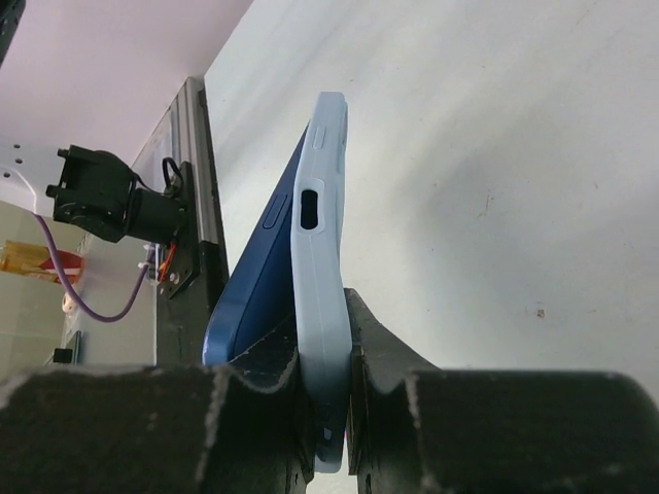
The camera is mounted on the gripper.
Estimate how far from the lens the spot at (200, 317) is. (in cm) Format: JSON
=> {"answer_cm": 42.4}
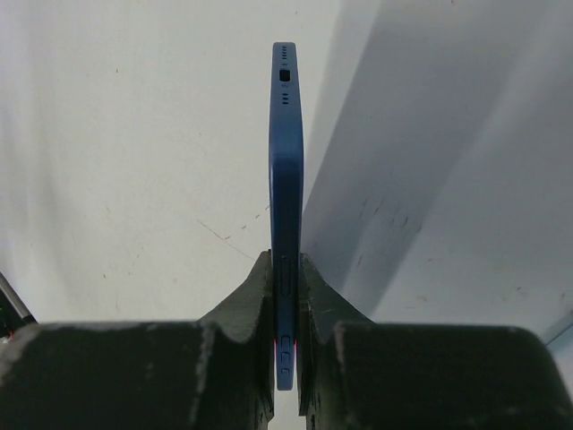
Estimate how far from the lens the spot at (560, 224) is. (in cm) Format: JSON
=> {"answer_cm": 13.2}
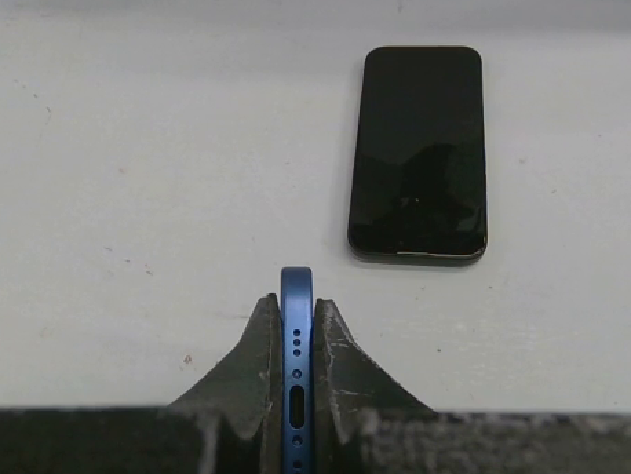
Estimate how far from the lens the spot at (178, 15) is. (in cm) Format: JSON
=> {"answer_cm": 39.4}
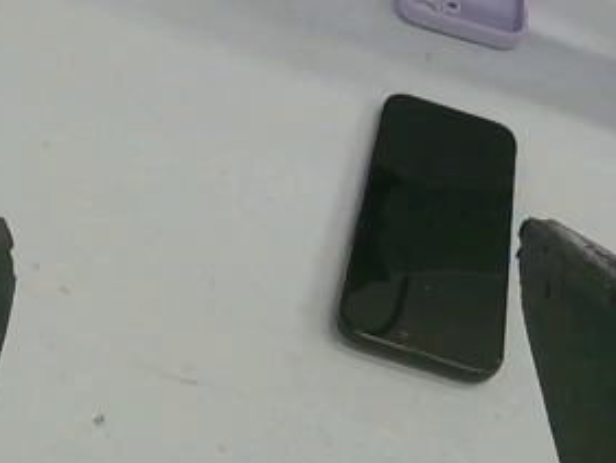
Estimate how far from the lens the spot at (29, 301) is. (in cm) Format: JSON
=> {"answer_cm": 34.6}
